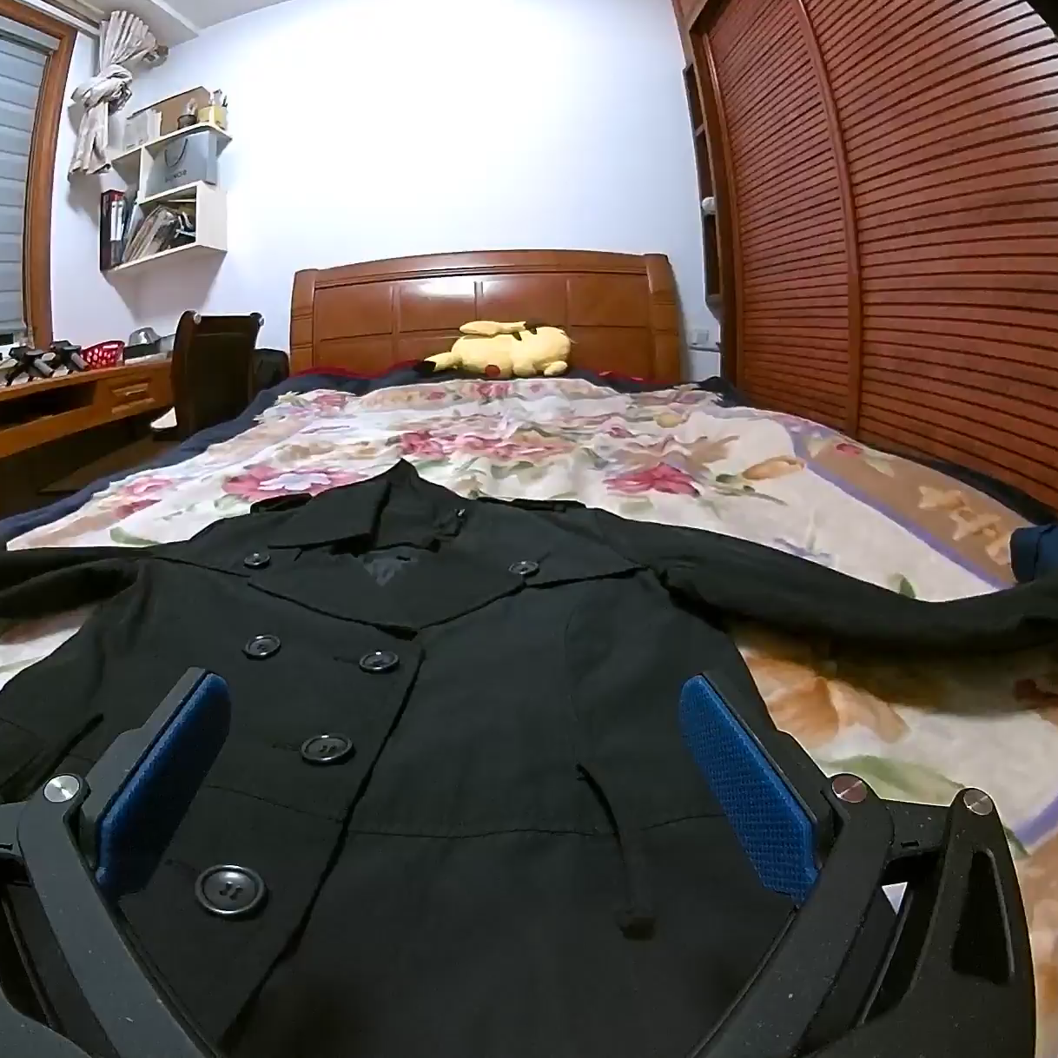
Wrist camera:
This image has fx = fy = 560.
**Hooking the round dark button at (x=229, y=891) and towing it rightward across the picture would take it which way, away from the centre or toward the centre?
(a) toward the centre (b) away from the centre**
(a) toward the centre

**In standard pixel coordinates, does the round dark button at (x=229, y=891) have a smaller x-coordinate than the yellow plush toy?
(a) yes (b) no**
(a) yes

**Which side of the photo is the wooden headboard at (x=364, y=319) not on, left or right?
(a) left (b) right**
(b) right

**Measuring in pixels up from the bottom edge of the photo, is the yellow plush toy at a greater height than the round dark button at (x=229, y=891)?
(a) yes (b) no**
(a) yes

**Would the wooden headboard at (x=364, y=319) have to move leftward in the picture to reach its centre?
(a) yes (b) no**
(b) no

